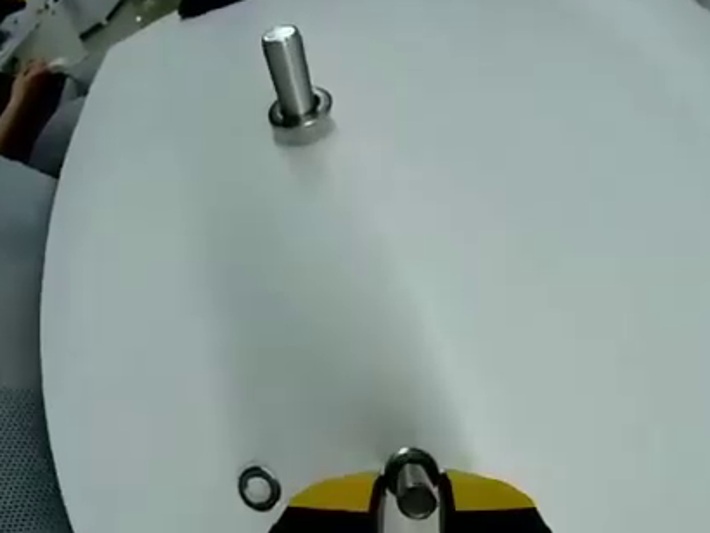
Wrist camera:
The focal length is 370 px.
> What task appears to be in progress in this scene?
A gripper appears to be handling small metal parts on a white table.
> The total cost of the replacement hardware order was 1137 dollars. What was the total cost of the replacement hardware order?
1137 dollars
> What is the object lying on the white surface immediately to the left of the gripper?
A small metal ring
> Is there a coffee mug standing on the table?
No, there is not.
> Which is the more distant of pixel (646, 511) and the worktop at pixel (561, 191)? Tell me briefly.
The worktop at pixel (561, 191) is further.
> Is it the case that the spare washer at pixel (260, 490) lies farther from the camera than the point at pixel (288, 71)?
no
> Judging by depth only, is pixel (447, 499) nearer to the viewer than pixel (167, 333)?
yes
